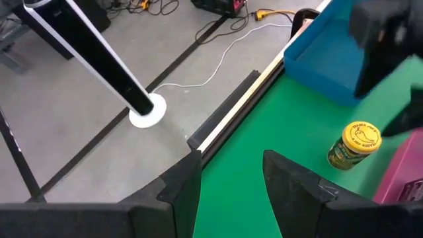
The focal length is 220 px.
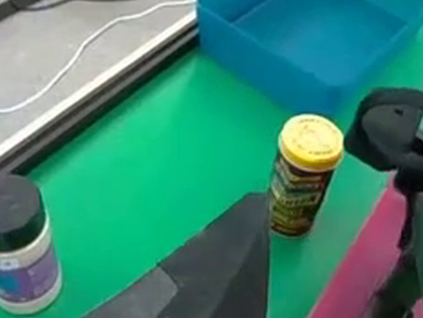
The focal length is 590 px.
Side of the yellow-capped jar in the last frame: right.
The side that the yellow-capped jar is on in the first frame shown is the right.
